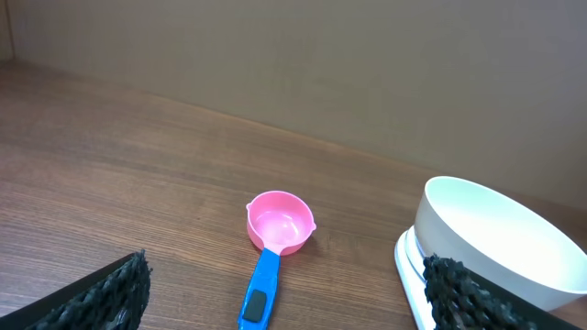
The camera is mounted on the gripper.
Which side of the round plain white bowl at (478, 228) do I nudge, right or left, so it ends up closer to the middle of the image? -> Right.
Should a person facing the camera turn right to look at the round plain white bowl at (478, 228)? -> No.
